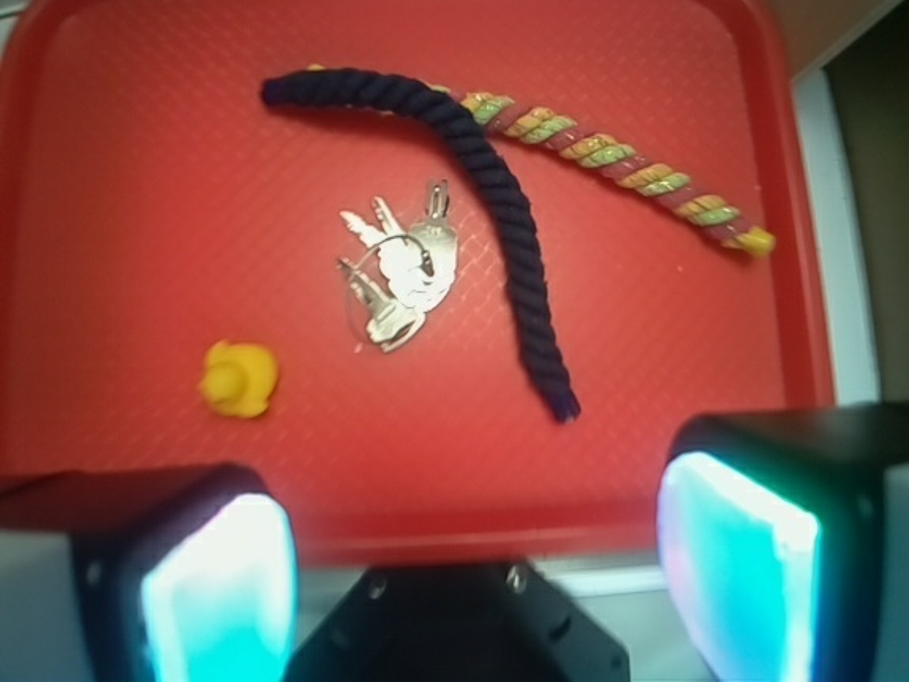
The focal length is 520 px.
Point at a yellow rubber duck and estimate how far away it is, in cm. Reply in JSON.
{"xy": [241, 372], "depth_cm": 21.6}
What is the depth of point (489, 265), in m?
0.248
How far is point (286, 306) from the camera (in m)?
0.236
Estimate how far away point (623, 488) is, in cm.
23.9
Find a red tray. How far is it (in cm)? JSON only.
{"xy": [169, 223], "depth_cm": 23.6}
